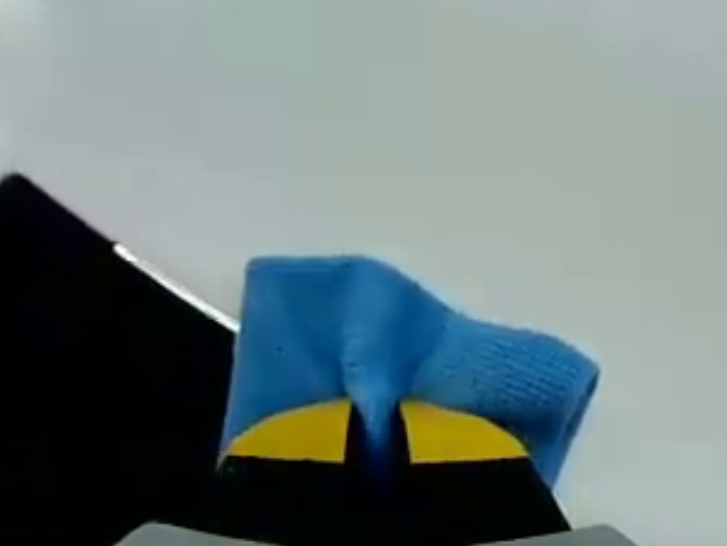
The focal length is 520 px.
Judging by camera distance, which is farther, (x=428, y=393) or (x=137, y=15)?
(x=137, y=15)

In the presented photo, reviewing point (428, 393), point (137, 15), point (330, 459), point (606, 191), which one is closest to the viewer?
point (330, 459)

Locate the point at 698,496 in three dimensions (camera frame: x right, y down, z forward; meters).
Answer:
(0.094, 0.069, 0.115)

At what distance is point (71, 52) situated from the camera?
9.55 inches

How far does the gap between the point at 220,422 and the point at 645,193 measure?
15.3cm

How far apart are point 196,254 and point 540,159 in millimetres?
124

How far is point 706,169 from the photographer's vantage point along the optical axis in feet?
0.509

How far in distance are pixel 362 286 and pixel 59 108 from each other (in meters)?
0.199

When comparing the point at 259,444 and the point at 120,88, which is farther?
the point at 120,88

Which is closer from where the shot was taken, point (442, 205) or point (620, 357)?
point (620, 357)

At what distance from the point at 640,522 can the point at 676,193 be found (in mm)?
109

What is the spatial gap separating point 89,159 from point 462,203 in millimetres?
161

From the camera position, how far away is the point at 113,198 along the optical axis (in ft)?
0.621

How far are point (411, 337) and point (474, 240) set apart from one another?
4.8cm

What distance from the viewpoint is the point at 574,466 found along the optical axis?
0.416ft

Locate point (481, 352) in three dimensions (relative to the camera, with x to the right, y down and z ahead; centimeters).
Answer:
(2.8, 1.9, 11.8)

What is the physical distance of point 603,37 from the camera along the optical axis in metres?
0.187

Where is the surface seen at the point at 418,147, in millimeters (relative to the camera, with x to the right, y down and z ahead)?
(20, -44, 178)

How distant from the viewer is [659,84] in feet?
0.569

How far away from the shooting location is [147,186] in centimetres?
18.9

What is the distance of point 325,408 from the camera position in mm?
115

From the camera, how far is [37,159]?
208mm

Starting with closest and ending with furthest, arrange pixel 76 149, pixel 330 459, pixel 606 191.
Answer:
pixel 330 459 → pixel 606 191 → pixel 76 149
